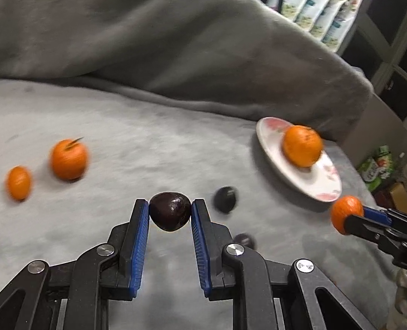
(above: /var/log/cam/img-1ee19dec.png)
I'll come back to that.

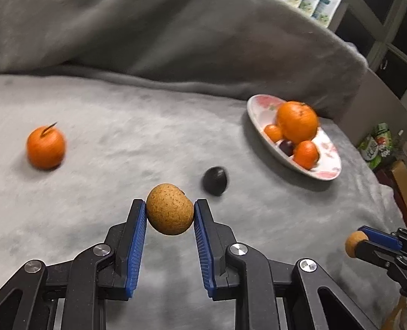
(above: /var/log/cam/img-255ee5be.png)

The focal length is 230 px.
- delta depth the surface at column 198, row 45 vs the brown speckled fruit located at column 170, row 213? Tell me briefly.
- by 7.1 inches
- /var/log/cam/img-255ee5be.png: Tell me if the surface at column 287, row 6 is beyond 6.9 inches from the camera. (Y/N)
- Y.
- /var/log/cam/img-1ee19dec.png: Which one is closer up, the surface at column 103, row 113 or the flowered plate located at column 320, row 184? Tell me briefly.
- The surface at column 103, row 113 is nearer.
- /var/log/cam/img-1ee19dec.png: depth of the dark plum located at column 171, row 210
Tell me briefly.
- Its depth is about 4.6 inches.
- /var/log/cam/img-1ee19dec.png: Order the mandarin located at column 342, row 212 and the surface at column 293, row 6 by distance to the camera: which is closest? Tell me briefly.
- The closer one is the mandarin located at column 342, row 212.
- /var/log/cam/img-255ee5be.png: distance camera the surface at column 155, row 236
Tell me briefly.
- The depth is 6.7 inches.
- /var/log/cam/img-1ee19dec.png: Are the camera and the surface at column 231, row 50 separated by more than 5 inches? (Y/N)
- Y.
